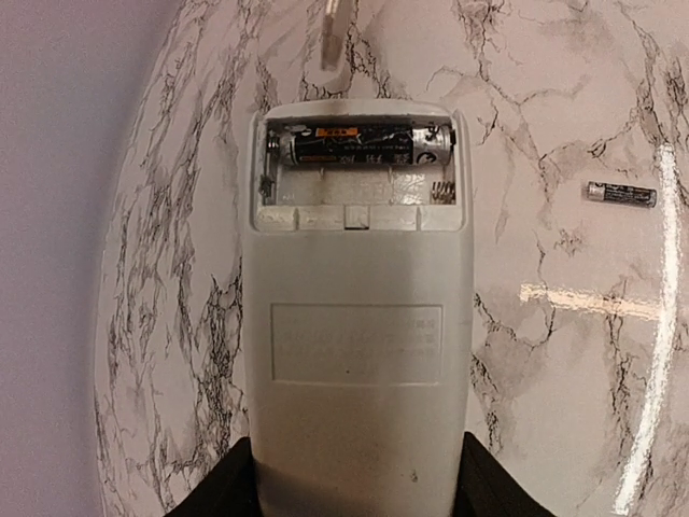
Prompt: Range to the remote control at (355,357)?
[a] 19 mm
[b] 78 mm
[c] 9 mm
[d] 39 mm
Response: [b]

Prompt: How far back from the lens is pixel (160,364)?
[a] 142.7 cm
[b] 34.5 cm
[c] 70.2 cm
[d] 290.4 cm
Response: [b]

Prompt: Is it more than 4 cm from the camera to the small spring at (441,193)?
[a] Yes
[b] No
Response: [a]

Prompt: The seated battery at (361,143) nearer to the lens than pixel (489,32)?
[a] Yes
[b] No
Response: [a]

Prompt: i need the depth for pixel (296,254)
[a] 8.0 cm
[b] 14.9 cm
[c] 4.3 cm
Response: [a]

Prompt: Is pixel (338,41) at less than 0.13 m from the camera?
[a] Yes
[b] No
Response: [b]

